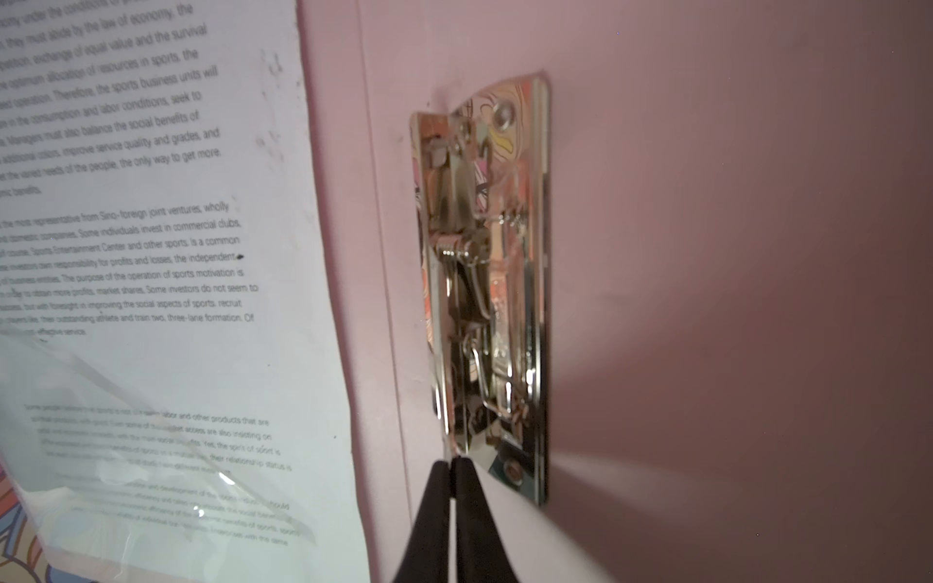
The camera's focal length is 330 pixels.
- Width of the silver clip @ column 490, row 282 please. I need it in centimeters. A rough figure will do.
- 3 centimeters
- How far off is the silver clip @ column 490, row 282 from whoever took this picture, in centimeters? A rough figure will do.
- 9 centimeters
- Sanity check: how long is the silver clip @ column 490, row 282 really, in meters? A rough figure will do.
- 0.10 meters
